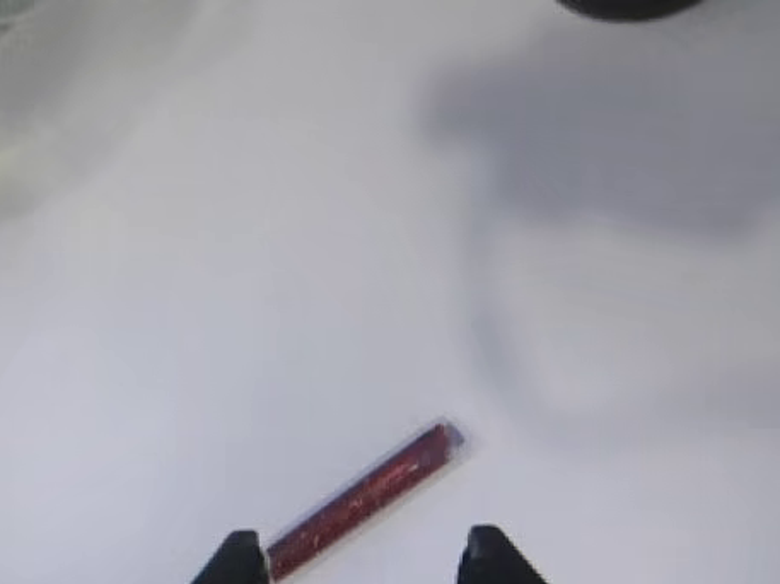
### Is the glittery red colored glue at 366,499 beyond where the jaws end up after a 3 inches advance along their pointing direction? (Y/N)
Y

